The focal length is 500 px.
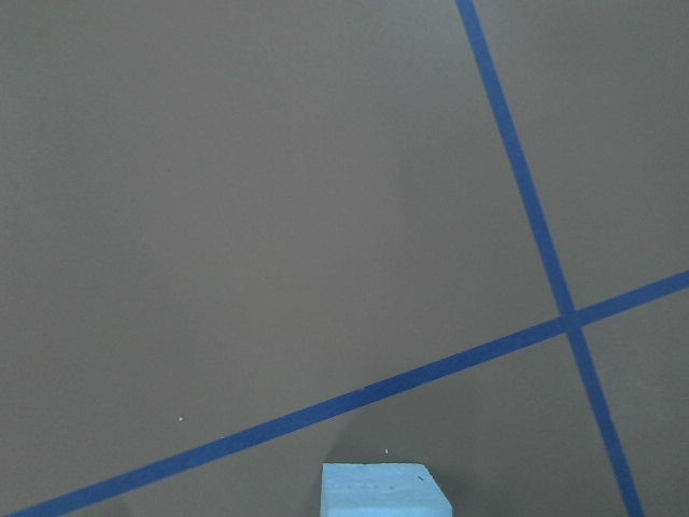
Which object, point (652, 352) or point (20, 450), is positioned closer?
point (20, 450)

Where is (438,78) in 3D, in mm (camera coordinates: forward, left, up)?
(298, -56, 109)

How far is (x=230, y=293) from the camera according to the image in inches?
11.05

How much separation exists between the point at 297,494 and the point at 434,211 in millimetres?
179

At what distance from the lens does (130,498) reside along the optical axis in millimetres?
272

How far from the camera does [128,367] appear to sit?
27.4 cm

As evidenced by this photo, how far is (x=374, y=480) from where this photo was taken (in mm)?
261

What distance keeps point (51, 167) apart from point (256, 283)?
0.129 meters

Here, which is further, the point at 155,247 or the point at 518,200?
the point at 518,200

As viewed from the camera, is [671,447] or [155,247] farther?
[671,447]

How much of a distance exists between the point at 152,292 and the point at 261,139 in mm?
105

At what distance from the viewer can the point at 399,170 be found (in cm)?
29.3

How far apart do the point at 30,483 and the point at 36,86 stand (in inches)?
8.49

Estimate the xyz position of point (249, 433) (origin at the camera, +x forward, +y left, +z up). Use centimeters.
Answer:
(27.9, 5.3, -9.7)

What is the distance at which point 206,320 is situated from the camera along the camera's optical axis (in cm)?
27.9

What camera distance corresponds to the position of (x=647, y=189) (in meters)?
0.309

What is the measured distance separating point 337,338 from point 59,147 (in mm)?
187

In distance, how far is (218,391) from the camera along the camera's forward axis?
0.278 meters

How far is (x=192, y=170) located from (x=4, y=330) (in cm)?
13.2

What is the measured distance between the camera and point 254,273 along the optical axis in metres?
0.282

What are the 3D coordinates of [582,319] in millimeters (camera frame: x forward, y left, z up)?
(302, -144, -35)
